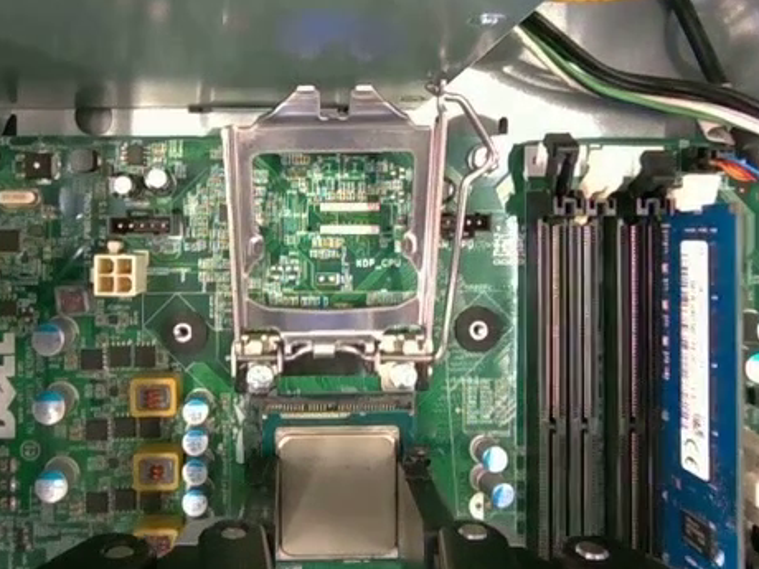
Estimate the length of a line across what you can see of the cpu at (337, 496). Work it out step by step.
True size: about 3.2 cm
Edge pixels: (337, 427), (337, 558)
Size in the image = 558 - 427 = 131 px
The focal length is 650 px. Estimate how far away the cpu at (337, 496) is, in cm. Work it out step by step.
Distance = focal length * true size / size in the image = 650 * 3.2 / 131 = 15.9 cm
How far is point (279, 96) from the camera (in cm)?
15.9
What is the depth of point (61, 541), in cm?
16.4
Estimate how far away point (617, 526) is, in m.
0.163
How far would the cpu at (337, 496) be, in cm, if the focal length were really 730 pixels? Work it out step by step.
Distance = focal length * true size / size in the image = 730 * 3.2 / 131 = 17.8 cm
